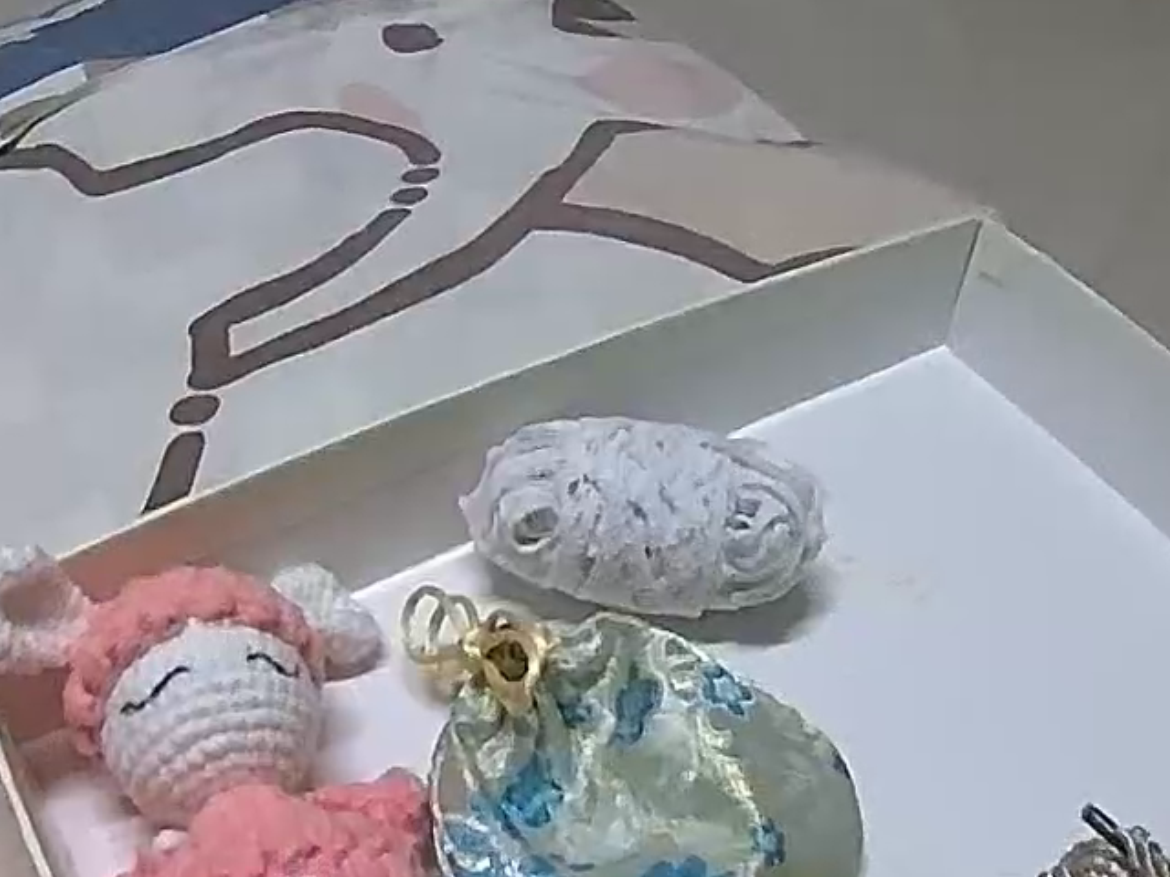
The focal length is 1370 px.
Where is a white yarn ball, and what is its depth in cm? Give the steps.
Location: (629, 516)
Edge pixels: (477, 483), (820, 551)
Size in pixels = sqrt((820 - 477)^2 + (551 - 483)^2) = 350 px
True size ≈ 8.3 cm
Distance from the camera = focal length * true size / size in pixels = 1370 * 8.3 / 350 = 32.5 cm
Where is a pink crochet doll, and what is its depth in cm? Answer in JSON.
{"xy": [192, 680], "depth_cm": 25.5}
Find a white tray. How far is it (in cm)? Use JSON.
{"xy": [1075, 589], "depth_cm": 37.1}
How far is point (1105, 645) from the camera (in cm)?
35.9
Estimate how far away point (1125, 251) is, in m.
0.533
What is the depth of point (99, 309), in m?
0.388
